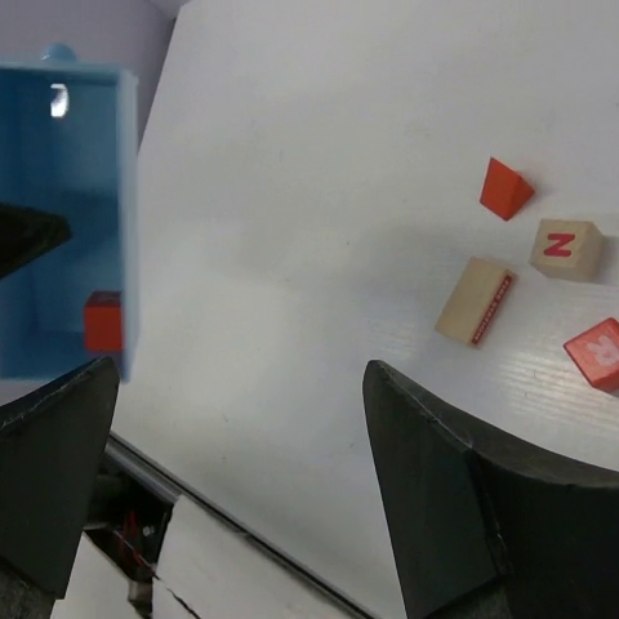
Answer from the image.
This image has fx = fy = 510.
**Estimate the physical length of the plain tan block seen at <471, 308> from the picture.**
Approx. 2.4 inches.

